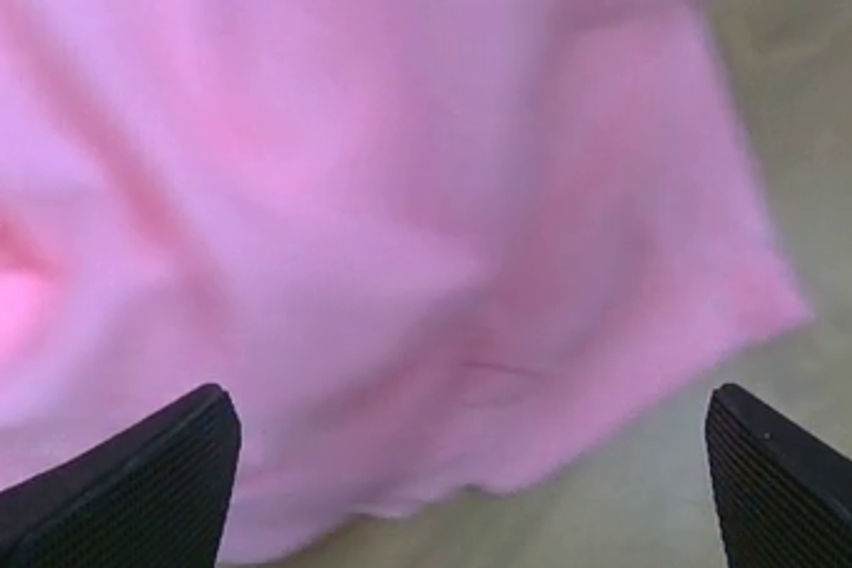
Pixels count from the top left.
remaining stroke from the jaw tips to the pink cloth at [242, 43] = 92 millimetres
the pink cloth lateral displacement relative to the gripper = 51 millimetres to the left
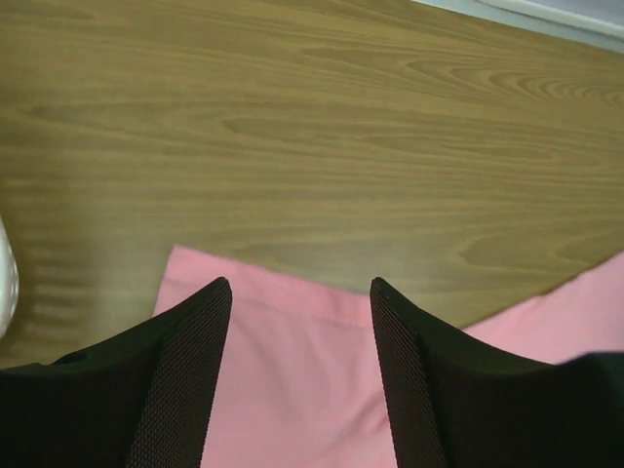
remaining stroke from the jaw tips to the white basket at [10, 280] = 32 millimetres
the pink cloth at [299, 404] lateral displacement relative to the gripper = 5 millimetres to the left
